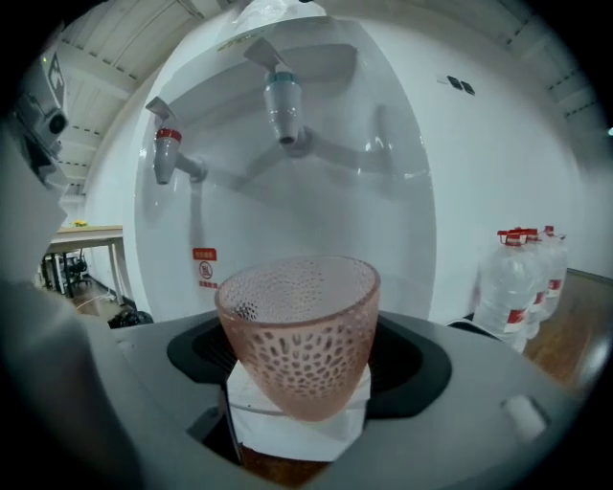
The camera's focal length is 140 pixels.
Input: What's the z-distance of point 282,268 from the camera in mm?
Output: Approx. 97 millimetres
Input: distance camera point 286,269
I need it in mm.
Output: Approx. 97 millimetres
Input: Order point 299,288 and point 270,344 by distance to the camera: which is closest?
Output: Point 270,344
Input: Is point 281,270 less than 70 millimetres out from the lens?
Output: No
Input: Depth estimate for point 276,284, please. I need it in mm.
Output: Approx. 96 millimetres
Input: dist point 282,268 to point 299,288 in mm?
Output: Approx. 18 millimetres
